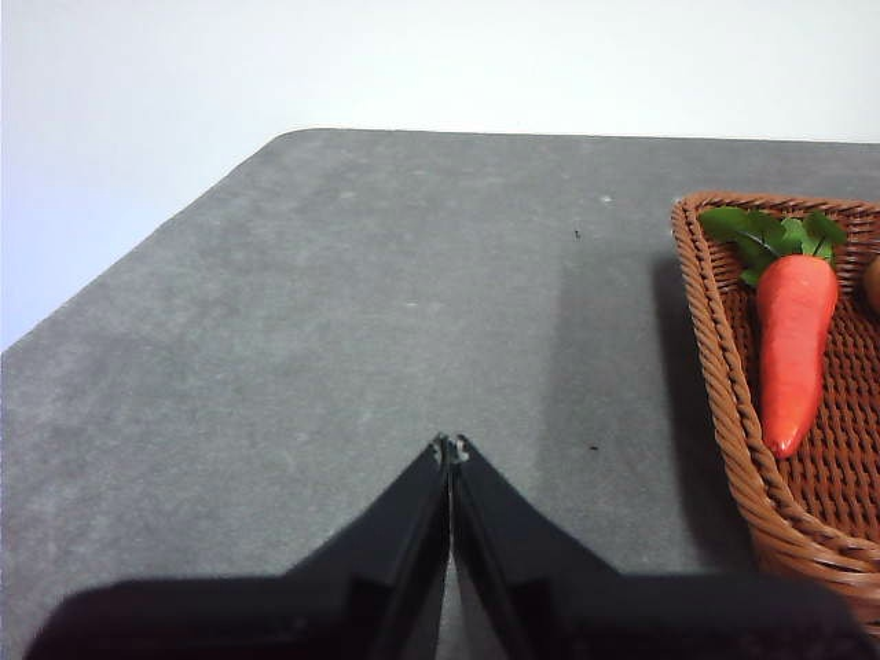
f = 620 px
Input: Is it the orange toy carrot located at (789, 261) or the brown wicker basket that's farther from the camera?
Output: orange toy carrot
